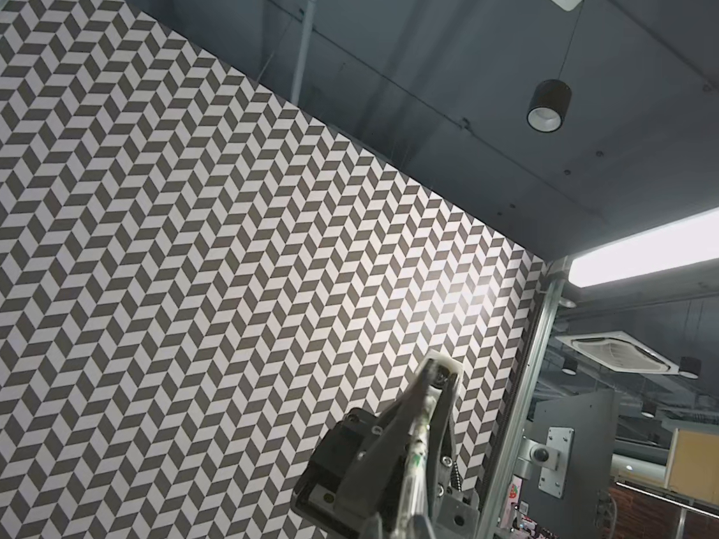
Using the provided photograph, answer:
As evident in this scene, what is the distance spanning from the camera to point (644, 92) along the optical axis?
1.976 m

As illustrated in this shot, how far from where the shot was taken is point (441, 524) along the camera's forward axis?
0.790 ft

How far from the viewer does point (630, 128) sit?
218.7cm

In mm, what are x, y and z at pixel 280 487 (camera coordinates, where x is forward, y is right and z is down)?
(636, -117, 309)

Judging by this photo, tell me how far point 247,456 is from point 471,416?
38.5 cm

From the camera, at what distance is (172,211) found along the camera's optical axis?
0.654m

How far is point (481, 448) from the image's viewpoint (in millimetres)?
747

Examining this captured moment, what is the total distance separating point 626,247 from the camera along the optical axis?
666 mm

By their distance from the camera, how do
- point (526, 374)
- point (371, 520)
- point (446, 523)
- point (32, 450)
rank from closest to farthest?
point (371, 520) < point (446, 523) < point (32, 450) < point (526, 374)

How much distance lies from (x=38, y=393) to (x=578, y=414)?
0.800 meters

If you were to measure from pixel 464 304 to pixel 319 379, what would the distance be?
0.978ft

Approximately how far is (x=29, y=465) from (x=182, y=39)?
610 mm

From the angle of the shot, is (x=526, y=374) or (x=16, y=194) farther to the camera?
(x=526, y=374)

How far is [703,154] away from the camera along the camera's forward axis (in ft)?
6.913

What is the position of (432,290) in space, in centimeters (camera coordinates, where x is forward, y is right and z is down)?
(76.6, 13.5, 3.9)

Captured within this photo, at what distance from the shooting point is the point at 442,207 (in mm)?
801

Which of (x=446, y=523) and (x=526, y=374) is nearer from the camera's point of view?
(x=446, y=523)

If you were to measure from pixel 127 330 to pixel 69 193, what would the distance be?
19.7 cm

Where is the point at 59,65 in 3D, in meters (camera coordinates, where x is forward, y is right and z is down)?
(0.639, -0.427, -0.271)

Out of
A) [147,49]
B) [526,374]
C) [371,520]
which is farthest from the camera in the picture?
[526,374]

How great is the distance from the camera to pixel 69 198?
615 mm

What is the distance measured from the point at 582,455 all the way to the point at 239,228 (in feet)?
2.049

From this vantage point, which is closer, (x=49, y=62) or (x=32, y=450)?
(x=32, y=450)
